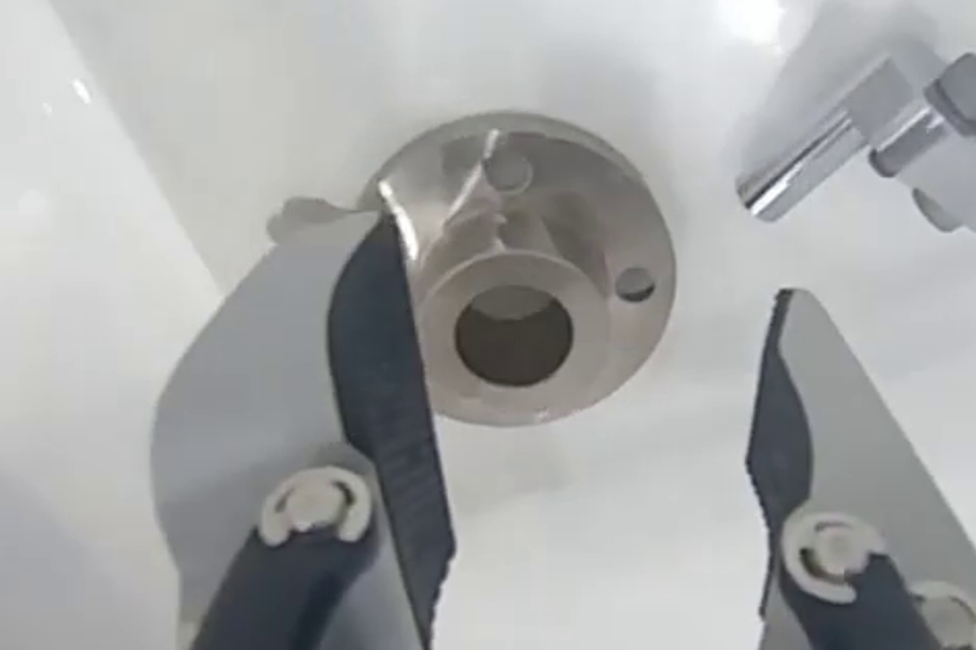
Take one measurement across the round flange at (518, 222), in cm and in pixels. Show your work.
Actual size ≈ 4.9 cm
Edges: (483, 114), (580, 407)
Apparent size = sqrt((580 - 483)^2 + (407 - 114)^2) = 309 px
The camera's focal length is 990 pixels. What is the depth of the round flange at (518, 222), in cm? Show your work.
Depth = focal length * actual size / apparent size = 990 * 4.9 / 309 = 15.7 cm
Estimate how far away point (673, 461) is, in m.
0.20
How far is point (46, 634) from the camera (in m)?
0.20
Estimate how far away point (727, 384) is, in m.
0.19
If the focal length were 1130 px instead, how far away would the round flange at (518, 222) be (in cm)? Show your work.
Depth = focal length * actual size / apparent size = 1130 * 4.9 / 309 = 17.9 cm
